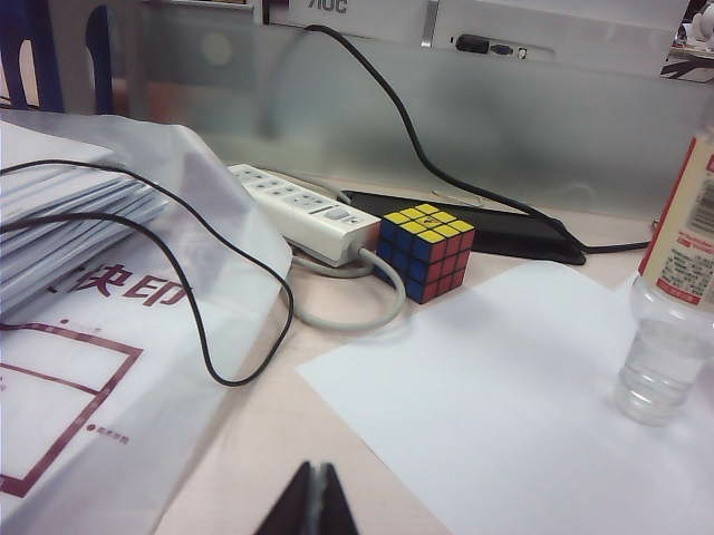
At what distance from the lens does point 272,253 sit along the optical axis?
1.244ft

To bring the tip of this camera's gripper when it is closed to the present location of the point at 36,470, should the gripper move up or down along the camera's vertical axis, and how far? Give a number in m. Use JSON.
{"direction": "down", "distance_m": 0.052}

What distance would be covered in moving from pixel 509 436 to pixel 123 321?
243mm

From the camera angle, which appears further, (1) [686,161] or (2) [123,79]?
(2) [123,79]

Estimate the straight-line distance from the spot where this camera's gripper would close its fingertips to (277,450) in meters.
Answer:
0.197

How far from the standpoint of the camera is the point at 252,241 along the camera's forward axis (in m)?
0.383

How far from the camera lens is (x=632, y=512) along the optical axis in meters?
0.269

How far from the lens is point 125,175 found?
36.2 centimetres

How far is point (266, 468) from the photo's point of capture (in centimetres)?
26.7

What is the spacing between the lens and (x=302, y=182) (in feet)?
2.040

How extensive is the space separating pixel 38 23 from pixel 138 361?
0.331 metres

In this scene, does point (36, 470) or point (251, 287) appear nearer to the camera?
point (36, 470)

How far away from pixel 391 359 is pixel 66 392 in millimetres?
194

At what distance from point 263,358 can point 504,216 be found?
0.353m

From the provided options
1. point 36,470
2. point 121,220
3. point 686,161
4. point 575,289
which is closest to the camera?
point 36,470

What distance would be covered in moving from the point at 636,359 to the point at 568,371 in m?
0.055

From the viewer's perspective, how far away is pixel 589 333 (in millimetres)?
407

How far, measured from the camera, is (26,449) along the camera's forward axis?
231mm

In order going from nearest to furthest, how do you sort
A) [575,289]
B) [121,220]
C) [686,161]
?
[686,161], [121,220], [575,289]

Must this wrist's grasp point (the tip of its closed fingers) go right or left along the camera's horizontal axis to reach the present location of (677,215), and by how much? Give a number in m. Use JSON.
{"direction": "right", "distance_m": 0.173}

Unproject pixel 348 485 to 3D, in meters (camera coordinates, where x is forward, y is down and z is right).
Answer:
(0.265, 0.113, -0.009)

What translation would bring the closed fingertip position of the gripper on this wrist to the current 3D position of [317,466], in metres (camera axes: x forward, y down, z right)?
(0.178, 0.068, -0.017)

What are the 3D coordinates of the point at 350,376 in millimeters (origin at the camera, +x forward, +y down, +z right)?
(334, 71, -10)

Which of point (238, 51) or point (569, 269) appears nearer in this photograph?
point (569, 269)

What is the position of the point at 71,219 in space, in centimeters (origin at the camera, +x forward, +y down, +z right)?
(32.2, -3.2, -18.6)

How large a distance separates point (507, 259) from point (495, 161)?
16.8 centimetres

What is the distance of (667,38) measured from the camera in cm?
64.2
